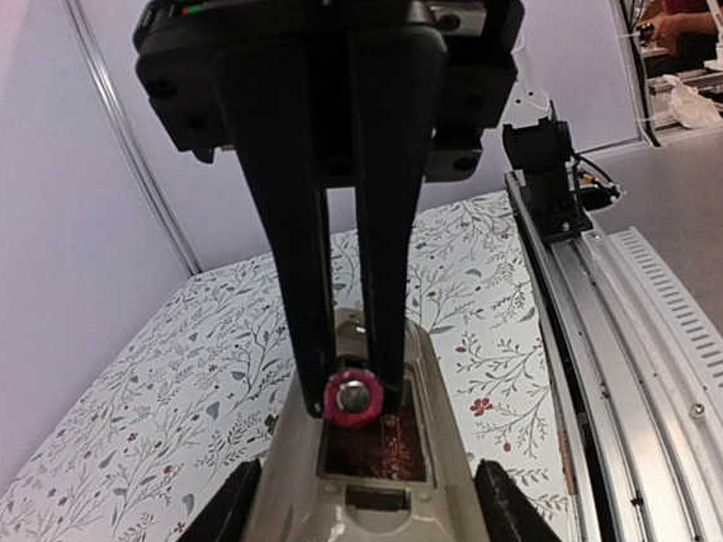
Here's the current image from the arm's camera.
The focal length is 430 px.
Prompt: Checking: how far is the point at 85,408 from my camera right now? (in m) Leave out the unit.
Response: 0.569

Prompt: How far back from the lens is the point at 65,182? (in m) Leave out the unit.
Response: 0.685

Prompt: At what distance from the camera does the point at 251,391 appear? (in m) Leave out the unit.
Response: 0.463

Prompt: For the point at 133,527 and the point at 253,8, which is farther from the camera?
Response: point at 133,527

